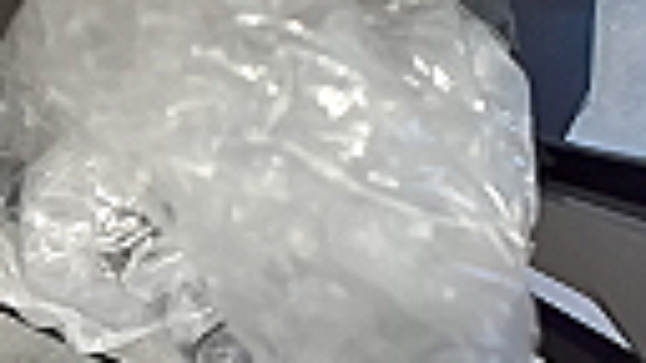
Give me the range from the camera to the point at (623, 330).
22 centimetres
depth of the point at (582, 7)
54 centimetres
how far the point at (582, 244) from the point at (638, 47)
109 centimetres
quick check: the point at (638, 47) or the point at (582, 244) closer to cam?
the point at (582, 244)
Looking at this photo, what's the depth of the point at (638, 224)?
21 centimetres
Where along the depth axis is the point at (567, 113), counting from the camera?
56 centimetres
